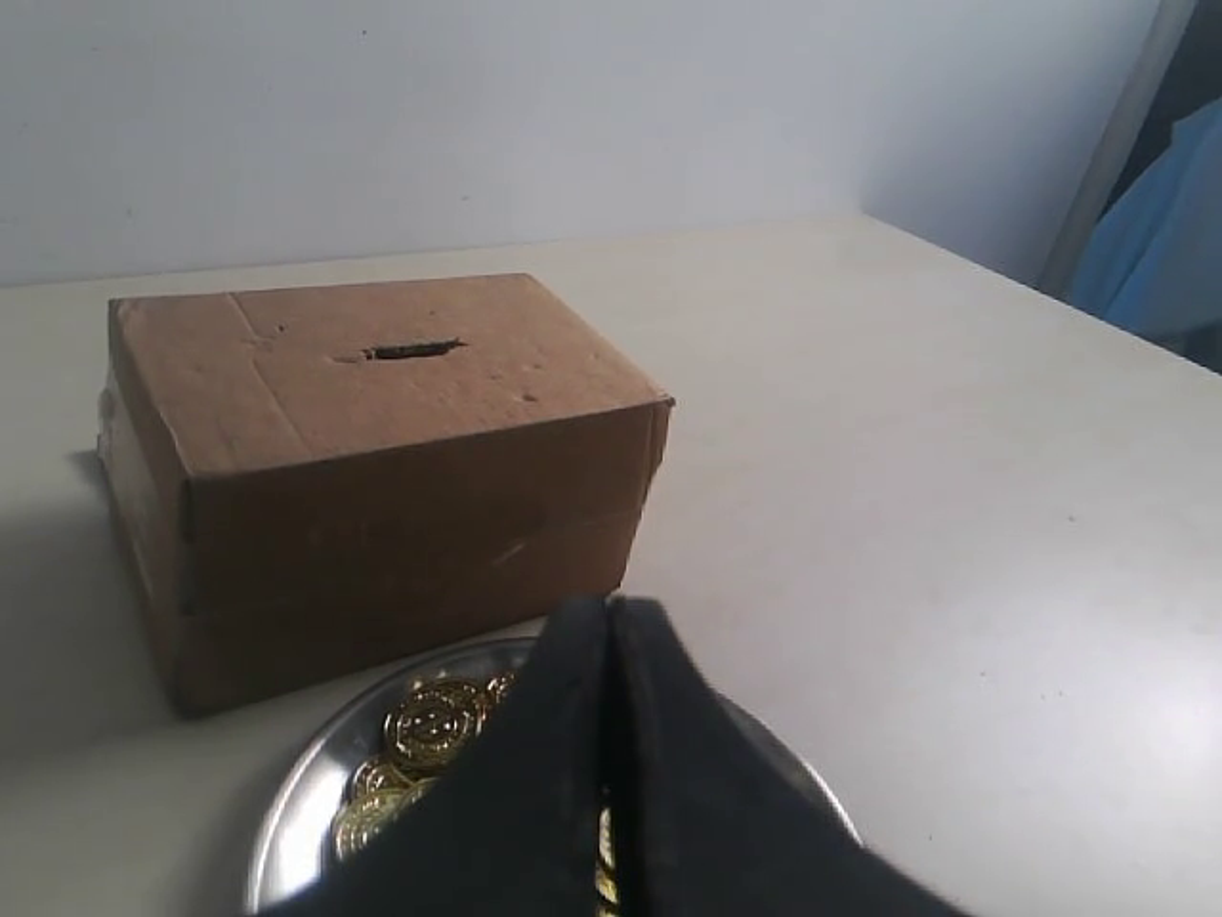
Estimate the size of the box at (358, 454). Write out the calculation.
Real span ~ 22.3 cm
Edge pixels: (115, 519), (646, 377)
Span in the image = sqrt((646 - 115)**2 + (519 - 377)**2) = 550 px
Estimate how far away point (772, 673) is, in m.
0.411
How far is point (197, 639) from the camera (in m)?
0.320
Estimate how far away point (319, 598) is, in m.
0.340
